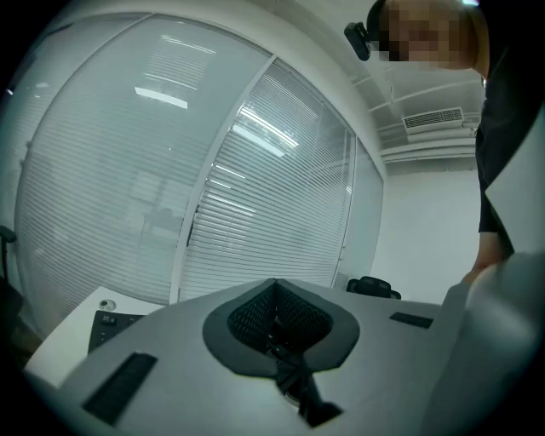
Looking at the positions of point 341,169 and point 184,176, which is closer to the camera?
point 184,176

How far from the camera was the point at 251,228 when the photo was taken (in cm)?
56.9

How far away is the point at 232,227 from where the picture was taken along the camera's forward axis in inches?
20.71

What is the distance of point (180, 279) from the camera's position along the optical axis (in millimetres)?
412

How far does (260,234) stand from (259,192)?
19.7cm

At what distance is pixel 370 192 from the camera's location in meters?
1.258

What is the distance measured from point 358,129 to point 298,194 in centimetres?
126.3

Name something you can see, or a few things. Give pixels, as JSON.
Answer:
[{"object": "keyboard", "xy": [116, 324]}]

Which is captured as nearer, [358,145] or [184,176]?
[184,176]

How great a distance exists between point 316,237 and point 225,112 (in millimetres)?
834

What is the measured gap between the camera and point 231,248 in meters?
0.525

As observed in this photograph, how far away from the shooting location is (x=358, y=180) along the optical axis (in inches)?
41.92

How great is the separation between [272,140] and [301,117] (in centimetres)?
33.0

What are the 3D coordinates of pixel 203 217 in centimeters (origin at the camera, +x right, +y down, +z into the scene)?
(-26.9, 0.0, 46.4)

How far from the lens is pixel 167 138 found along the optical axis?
1.169 feet

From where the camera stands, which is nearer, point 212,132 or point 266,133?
point 212,132

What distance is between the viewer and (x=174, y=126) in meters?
0.363

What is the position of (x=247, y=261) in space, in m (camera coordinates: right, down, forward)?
(-0.118, 0.199, 0.564)
